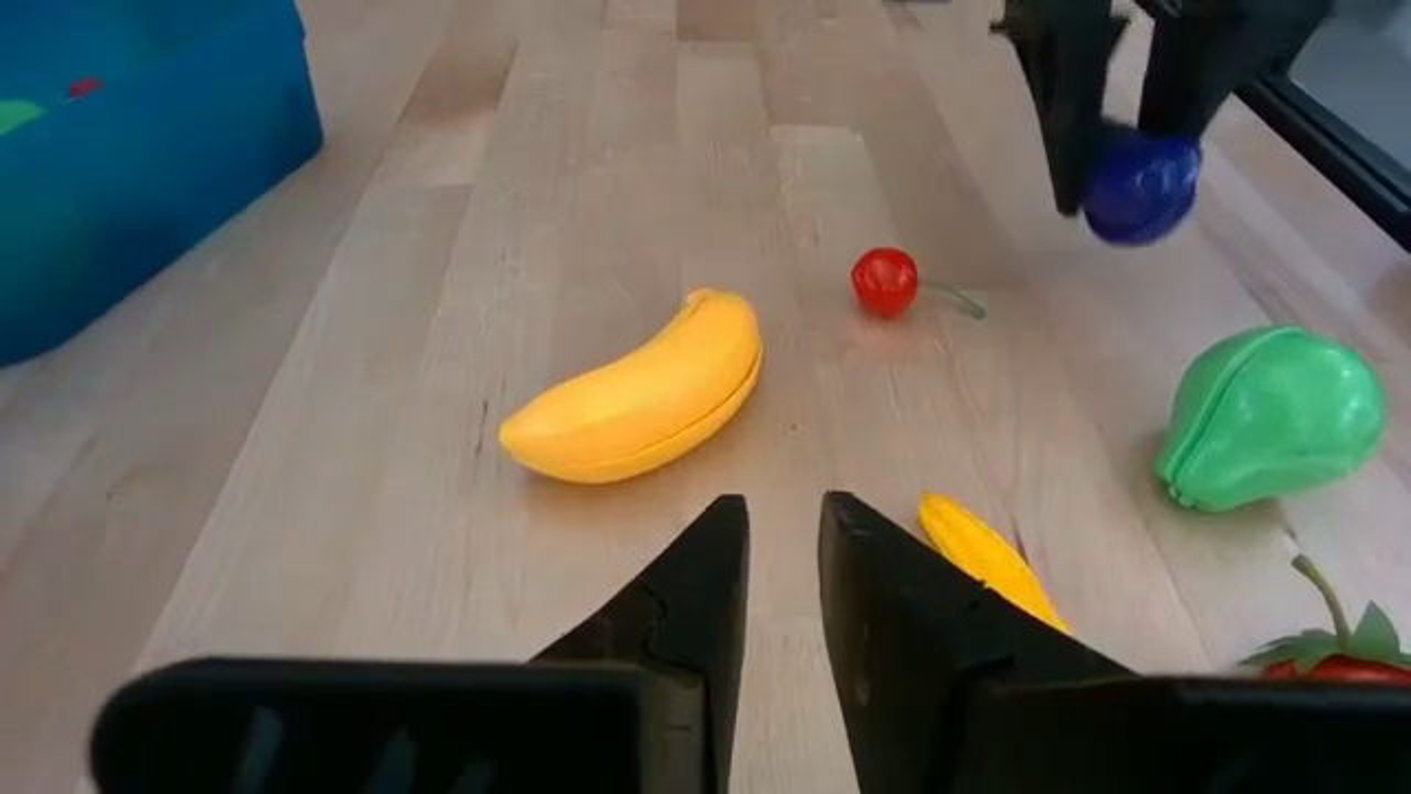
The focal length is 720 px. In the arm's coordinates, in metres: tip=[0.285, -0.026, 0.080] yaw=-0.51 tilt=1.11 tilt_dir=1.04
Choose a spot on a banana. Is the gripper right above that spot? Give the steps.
Banana: at (640, 395)
Where the gripper would land: (737, 733)
Offset right in the picture: about -0.028 m
Offset up in the picture: about 0.082 m
Picture right, in the arm's axes = (cos(yaw), sin(yaw)) = (cos(-0.51), sin(-0.51)) = (0.873, -0.488)
Picture up, in the arm's axes = (-sin(yaw), cos(yaw)) = (0.488, 0.873)
Move = offset right * picture right + offset up * picture up = -0.028 * (0.873, -0.488) + 0.082 * (0.488, 0.873) = (0.016, 0.085) m
New position = tip + move = (0.285, -0.026) + (0.016, 0.085) = (0.301, 0.059) m
Length of the move = sqrt(0.016^2 + 0.085^2) = 0.086 m
Lined up (within 0.02 m)? 0.086 >= 0.02, so no
